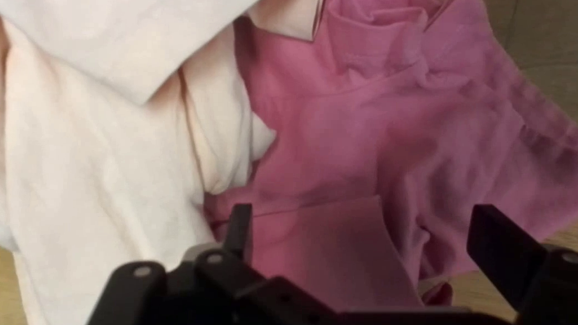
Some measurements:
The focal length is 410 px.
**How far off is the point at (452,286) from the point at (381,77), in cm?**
12.7 centimeters.

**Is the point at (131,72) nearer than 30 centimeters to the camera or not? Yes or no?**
Yes.

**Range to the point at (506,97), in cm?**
19.8 centimeters.

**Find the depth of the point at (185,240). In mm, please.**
171 millimeters.

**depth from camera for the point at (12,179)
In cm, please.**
16.9 centimeters.

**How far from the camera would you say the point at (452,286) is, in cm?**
22.9 centimeters.

